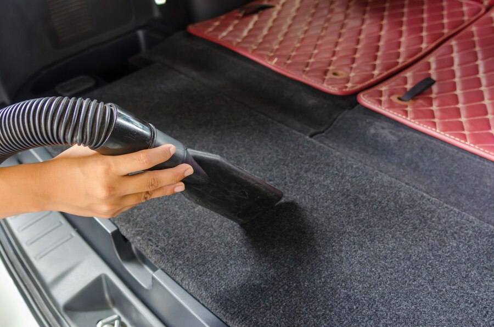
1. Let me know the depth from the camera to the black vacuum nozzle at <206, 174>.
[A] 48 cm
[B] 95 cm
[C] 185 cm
B
